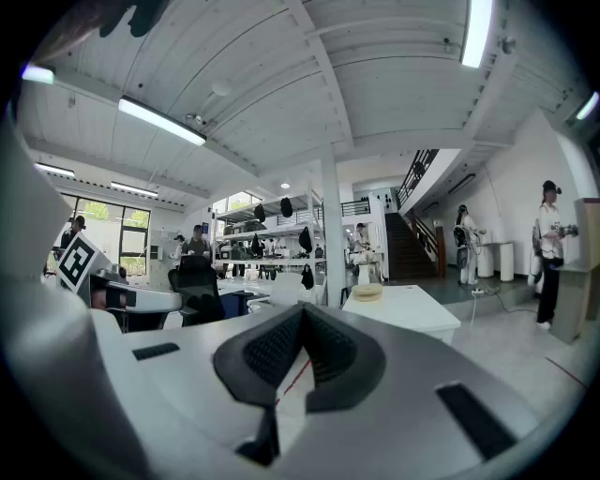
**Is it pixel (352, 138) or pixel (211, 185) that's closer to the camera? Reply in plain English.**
The closer one is pixel (352, 138).

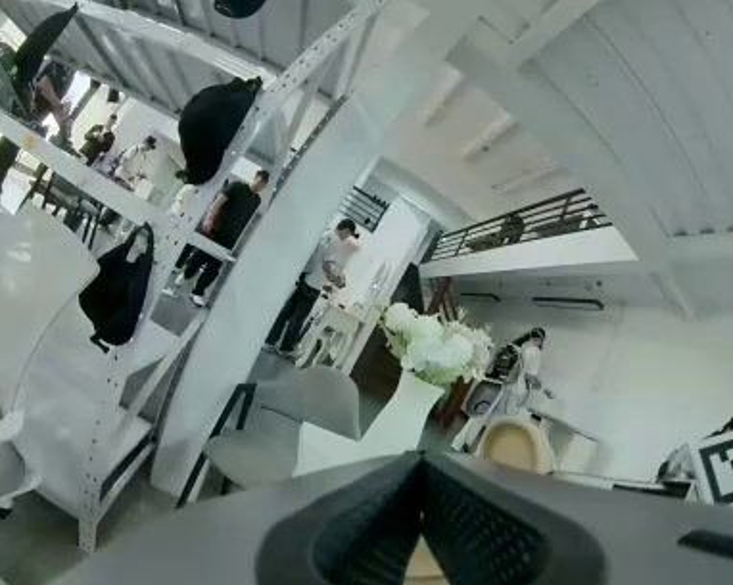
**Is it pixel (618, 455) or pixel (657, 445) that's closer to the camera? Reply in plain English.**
The closer one is pixel (657, 445).

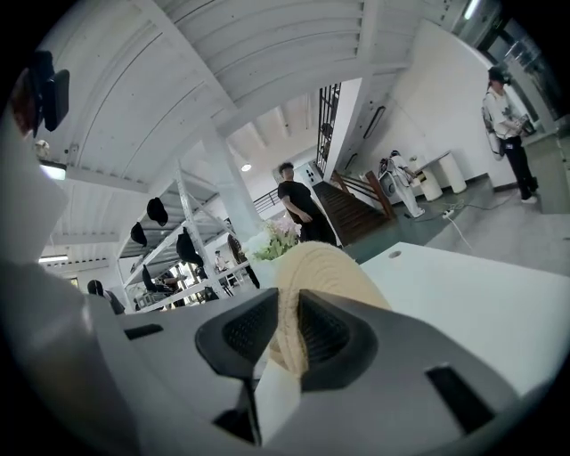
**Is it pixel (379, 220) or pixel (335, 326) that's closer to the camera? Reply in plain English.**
The closer one is pixel (335, 326).

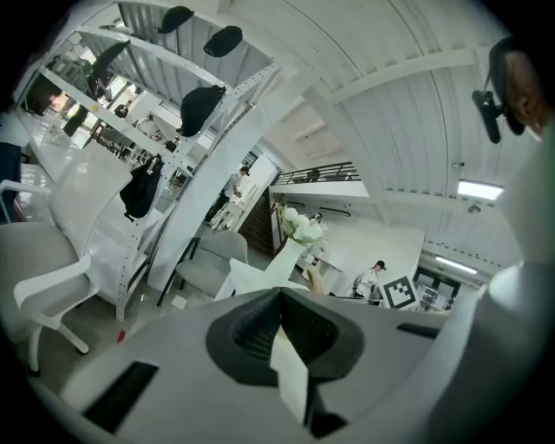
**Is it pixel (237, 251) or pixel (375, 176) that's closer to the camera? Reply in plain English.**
The closer one is pixel (237, 251).

